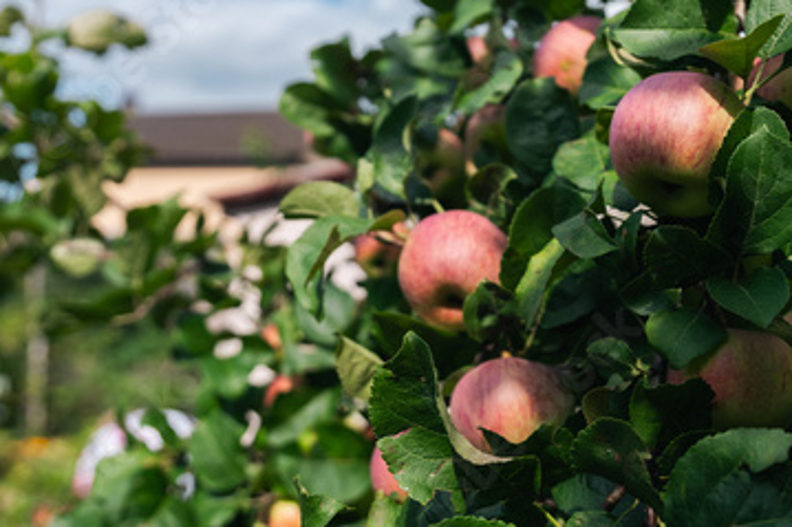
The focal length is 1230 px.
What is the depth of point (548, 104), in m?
0.733
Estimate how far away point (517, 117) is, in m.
0.730
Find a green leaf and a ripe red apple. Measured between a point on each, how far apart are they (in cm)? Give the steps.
Green leaf: pixel (413, 422), depth ≈ 58.4 cm
Ripe red apple: pixel (671, 140), depth ≈ 58.5 cm
Difference across the image ≈ 18.2 cm
Depth difference = 58.5 − 58.4 = 0.1 cm
Distance = √(difference across the image² + depth difference²) = √(18.2² + 0.1²) = 18.2 cm
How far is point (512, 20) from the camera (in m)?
0.862
